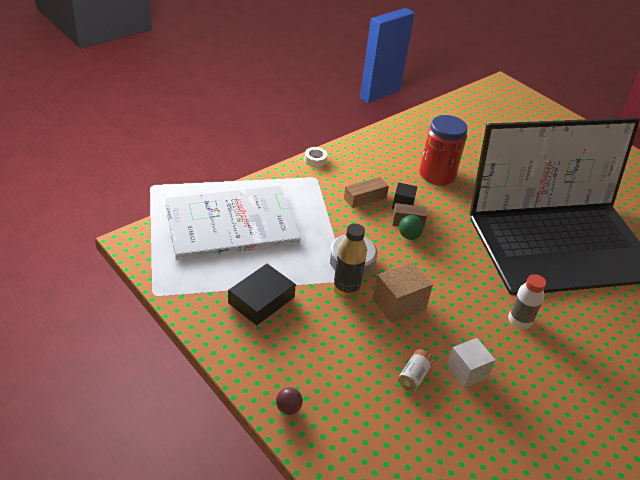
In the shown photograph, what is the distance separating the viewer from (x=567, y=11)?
12.932 feet

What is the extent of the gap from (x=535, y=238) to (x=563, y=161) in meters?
0.162

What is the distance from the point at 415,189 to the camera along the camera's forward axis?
4.561 ft

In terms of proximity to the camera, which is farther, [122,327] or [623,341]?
[122,327]

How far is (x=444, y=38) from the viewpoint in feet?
11.691

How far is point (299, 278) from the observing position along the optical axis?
1238 millimetres

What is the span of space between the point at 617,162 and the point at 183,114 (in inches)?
74.71

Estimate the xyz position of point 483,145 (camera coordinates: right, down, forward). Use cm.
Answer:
(30.8, -17.8, 131.3)

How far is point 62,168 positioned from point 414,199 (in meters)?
1.626

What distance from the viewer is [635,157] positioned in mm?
1615

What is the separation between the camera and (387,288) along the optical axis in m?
1.156

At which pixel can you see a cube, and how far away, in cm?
(470, 362), 107.2 cm

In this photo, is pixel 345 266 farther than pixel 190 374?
No

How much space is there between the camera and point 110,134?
271.3 centimetres

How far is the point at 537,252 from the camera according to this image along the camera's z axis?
1324 millimetres

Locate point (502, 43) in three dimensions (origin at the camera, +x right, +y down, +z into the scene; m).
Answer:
(0.936, -1.008, 3.578)

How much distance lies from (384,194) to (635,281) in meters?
0.500

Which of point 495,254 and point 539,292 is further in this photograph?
point 495,254
